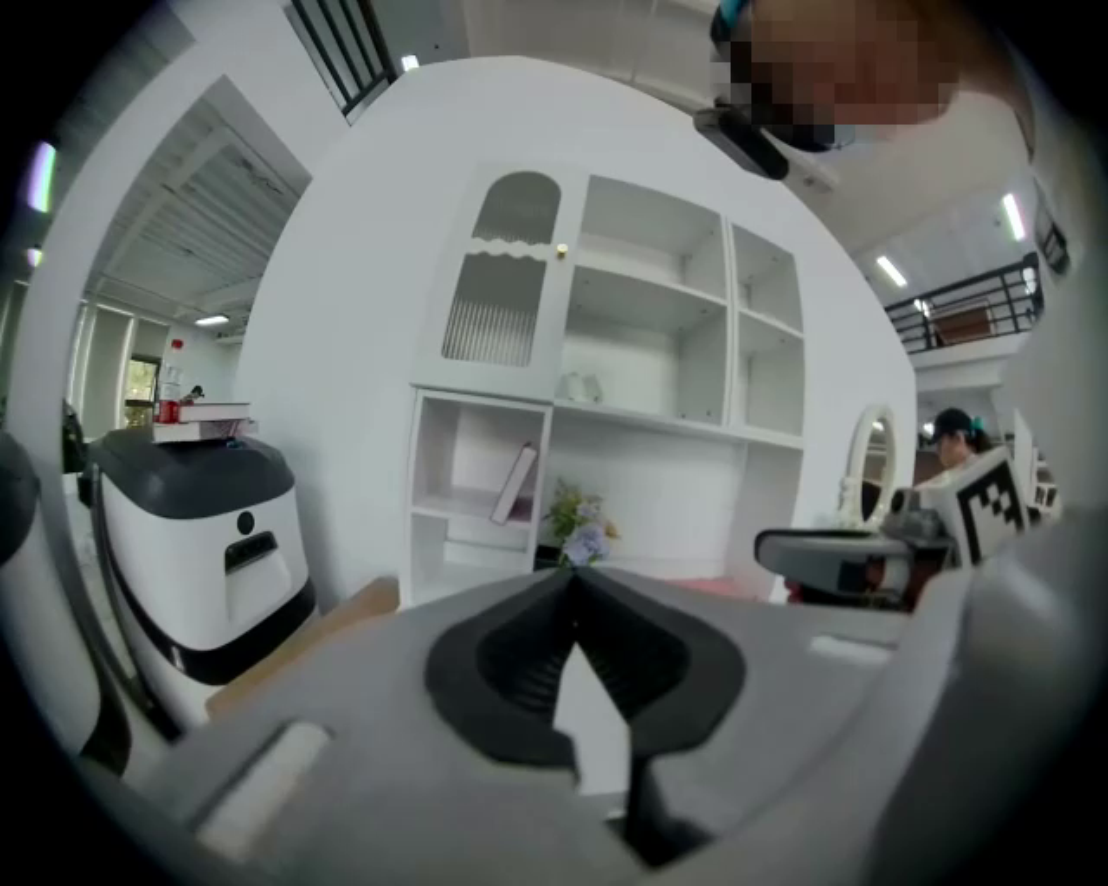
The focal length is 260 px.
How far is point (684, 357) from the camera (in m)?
0.751
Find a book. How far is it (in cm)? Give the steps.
Position in the image: (528, 454)
Opposite edges: (496, 523), (532, 445)
Size in the image = √((532 − 496)² + (523 − 445)²) = 86 px
Real size ≈ 16.6 cm
Depth = focal length × real size ÷ size in the image = 260 × 16.6 ÷ 86 = 50.2 cm
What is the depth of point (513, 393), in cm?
50.1
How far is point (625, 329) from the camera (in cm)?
77.4
